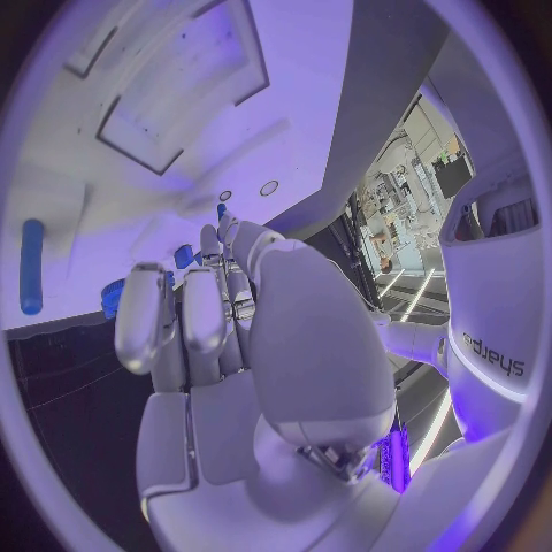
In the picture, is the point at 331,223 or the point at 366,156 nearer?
the point at 366,156

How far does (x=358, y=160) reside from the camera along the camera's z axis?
211mm

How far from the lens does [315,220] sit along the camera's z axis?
17.88 inches

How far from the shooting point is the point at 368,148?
18.8 centimetres

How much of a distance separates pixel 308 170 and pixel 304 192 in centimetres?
5.3

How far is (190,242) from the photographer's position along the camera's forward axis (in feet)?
0.569

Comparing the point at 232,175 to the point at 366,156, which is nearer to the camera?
the point at 232,175

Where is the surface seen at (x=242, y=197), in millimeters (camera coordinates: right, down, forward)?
(-30, -66, 153)

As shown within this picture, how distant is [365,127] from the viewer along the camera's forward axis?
0.447ft

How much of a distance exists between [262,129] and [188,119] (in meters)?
0.055

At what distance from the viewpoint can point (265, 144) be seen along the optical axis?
10.7 cm

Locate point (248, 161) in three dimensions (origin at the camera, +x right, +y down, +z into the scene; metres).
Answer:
(-0.018, -0.076, 0.115)

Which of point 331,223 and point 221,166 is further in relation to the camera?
point 331,223

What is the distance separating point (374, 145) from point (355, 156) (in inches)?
1.53

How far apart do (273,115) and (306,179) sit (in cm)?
12.1

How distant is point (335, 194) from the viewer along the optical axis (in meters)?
0.321

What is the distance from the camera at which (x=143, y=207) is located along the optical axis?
0.091 metres

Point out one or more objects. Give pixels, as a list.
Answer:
- blue cylinder (31, 267)
